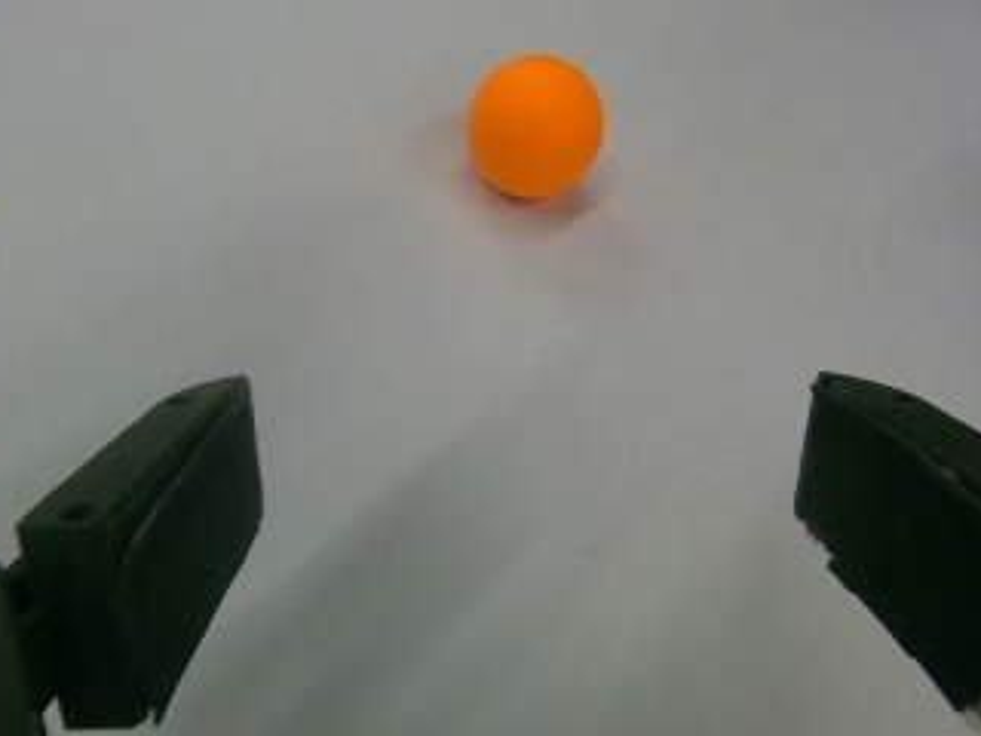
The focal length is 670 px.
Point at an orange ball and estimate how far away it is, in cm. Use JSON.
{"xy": [538, 108], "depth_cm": 17.9}
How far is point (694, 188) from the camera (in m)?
0.224
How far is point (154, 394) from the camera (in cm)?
15.0
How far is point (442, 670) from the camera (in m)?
0.129
